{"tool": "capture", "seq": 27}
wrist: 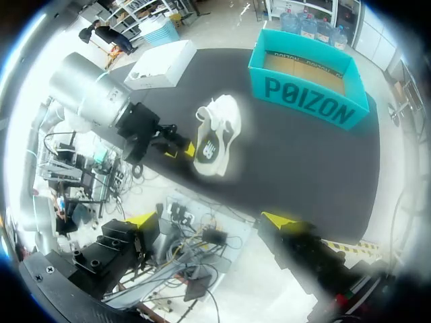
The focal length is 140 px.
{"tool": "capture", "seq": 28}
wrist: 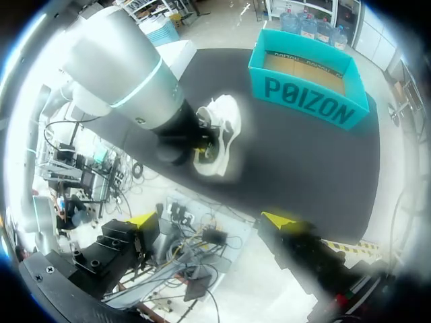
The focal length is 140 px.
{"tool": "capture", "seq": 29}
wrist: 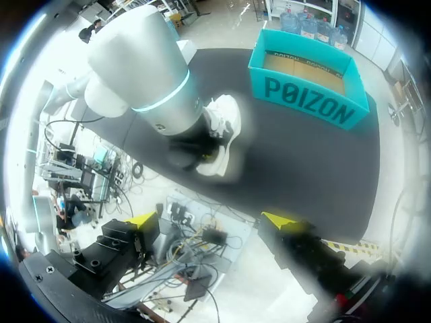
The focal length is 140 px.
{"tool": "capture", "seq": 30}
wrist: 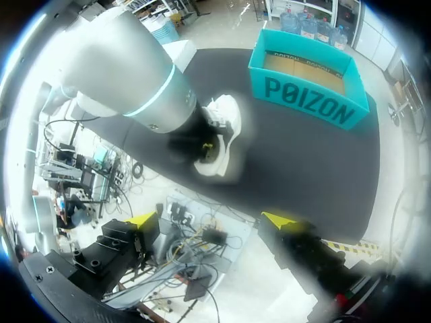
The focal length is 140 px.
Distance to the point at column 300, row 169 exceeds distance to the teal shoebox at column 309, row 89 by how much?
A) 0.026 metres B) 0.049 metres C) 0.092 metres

C

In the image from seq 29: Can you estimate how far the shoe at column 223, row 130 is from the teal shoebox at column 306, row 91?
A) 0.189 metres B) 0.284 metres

B

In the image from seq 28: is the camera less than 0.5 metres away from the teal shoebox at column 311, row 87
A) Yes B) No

A

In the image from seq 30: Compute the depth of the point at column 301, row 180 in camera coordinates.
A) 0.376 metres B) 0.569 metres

A

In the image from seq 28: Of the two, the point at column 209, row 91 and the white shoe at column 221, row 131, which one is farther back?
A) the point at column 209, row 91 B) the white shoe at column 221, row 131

A

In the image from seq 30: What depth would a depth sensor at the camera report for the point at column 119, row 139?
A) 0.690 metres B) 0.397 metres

A

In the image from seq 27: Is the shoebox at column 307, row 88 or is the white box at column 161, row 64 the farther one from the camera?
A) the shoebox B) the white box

B

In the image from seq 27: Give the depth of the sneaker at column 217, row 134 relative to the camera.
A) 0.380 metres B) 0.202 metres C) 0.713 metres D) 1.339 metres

A

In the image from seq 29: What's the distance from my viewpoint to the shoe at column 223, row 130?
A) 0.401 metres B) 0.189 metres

A

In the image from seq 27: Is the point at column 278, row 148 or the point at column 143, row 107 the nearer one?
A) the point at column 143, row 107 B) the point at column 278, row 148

A

